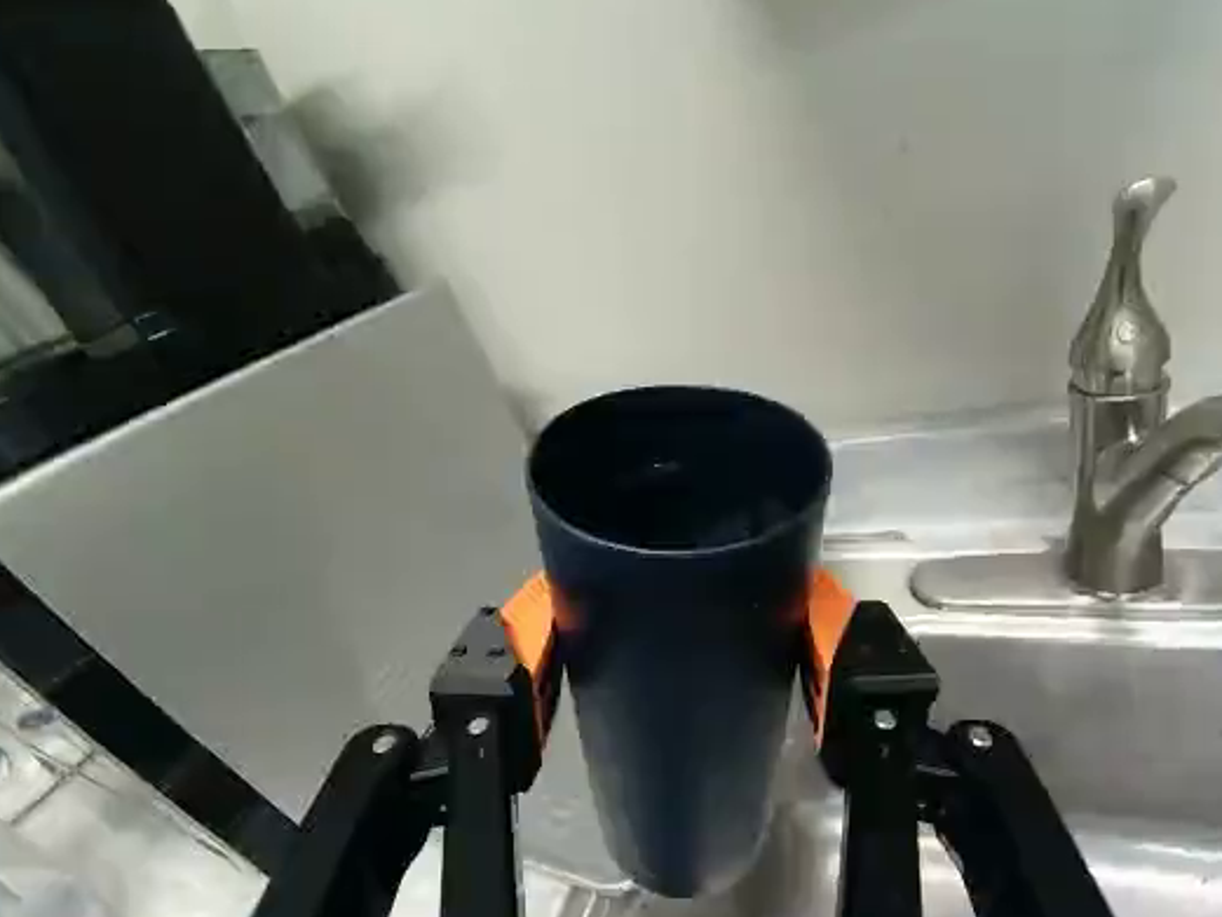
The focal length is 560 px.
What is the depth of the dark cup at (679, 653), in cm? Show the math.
True span: about 16.4 cm
Edge pixels: (679, 388), (679, 894)
Span in the image = 894 - 388 = 506 px
Distance = focal length * true span / span in the image = 560 * 16.4 / 506 = 18.2 cm
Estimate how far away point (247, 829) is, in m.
0.332
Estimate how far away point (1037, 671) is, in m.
0.389
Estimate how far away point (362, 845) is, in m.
0.105
